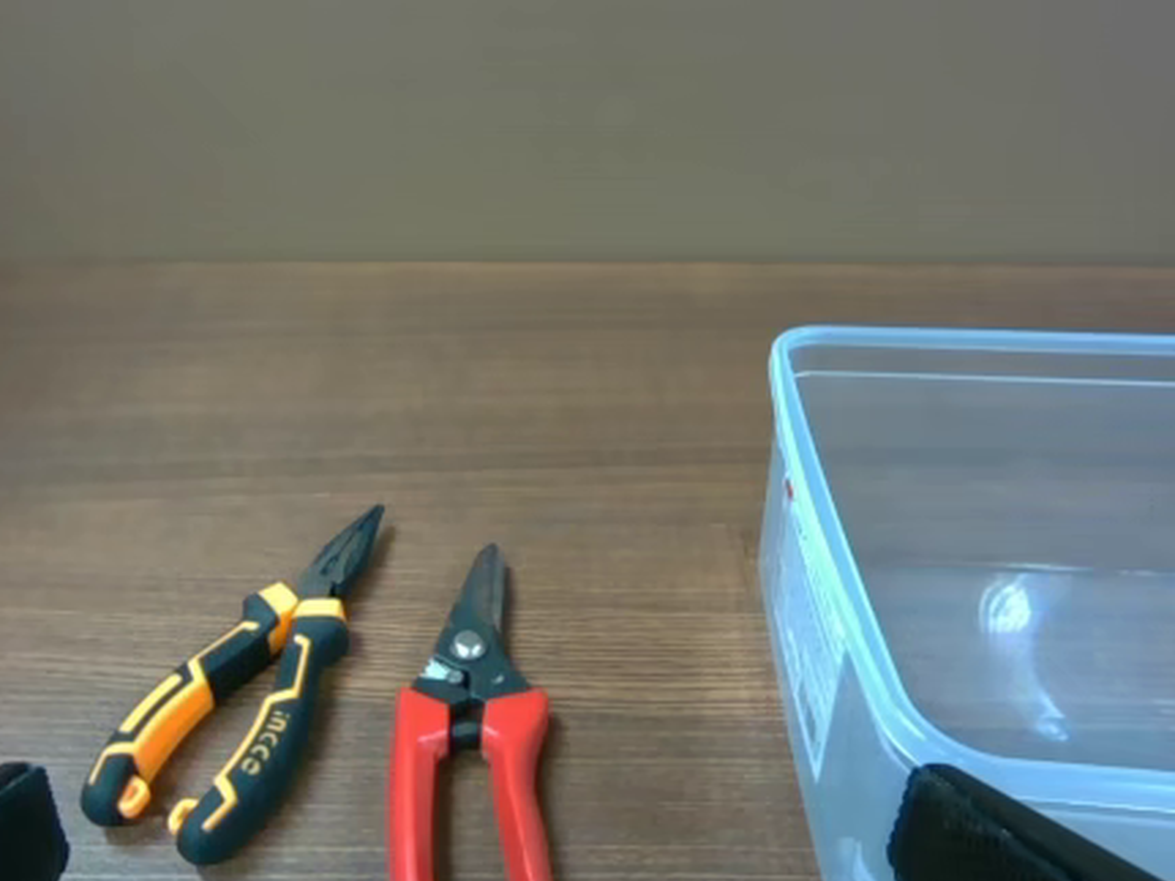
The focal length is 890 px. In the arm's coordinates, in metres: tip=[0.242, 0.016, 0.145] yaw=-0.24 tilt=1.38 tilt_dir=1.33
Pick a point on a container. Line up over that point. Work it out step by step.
Container: pixel (1061, 522)
Going straight down, the gripper lands: below the picture
Offset right in the picture: about 0.216 m
Offset up in the picture: about 0.203 m
Picture right, in the arm's axes = (cos(yaw), sin(yaw)) = (cos(-0.24), sin(-0.24)) = (0.971, -0.238)
Picture up, in the arm's axes = (-sin(yaw), cos(yaw)) = (0.238, 0.971)
Move = offset right * picture right + offset up * picture up = 0.216 * (0.971, -0.238) + 0.203 * (0.238, 0.971) = (0.258, 0.146) m
Target = tip + move = (0.242, 0.016) + (0.258, 0.146) = (0.500, 0.162) m
Distance to move = sqrt(0.258^2 + 0.146^2) = 0.296 m
Already lined up (within 0.02 m)? 0.296 >= 0.02, so no
